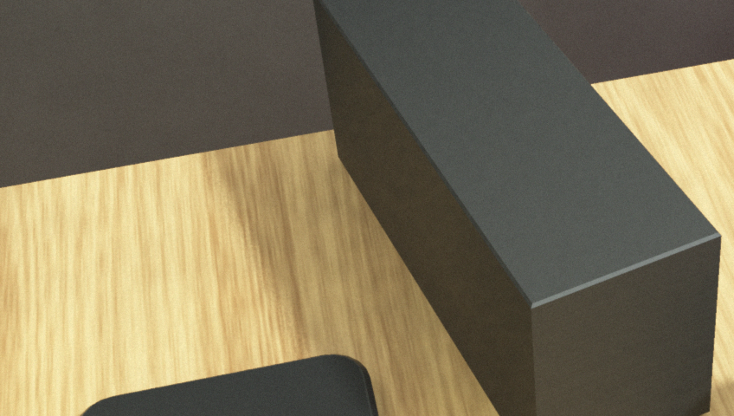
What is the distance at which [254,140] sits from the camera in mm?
683

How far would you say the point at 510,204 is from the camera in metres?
0.348

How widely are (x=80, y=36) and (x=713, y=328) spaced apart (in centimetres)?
35.4

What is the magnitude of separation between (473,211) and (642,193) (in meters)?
0.038

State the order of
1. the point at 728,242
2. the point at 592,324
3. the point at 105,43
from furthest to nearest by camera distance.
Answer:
the point at 105,43 → the point at 728,242 → the point at 592,324

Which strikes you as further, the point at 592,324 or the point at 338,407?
the point at 338,407

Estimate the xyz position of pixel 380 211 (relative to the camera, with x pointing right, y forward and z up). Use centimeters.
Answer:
(0.4, 43.0, -0.1)

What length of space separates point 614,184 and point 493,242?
0.105 ft

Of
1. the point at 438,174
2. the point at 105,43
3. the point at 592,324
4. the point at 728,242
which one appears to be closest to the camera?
the point at 592,324

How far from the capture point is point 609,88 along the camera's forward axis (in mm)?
469

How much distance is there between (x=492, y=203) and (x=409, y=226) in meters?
0.057

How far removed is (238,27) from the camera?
641 mm

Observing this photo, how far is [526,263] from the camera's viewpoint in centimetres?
33.4

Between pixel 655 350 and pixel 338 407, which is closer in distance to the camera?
pixel 655 350

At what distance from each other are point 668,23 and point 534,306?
1.224ft

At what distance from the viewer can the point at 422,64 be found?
0.388 meters

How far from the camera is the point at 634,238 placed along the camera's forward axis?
0.336m

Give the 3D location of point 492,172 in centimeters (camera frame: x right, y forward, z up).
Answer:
(2.9, 35.7, 0.8)

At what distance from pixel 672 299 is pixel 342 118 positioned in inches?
5.02

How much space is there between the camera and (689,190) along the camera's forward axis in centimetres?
43.3

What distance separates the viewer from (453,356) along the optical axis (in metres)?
0.398

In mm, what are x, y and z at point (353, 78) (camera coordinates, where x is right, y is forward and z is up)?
(-4, 406, 34)

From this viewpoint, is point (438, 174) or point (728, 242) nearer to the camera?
point (438, 174)
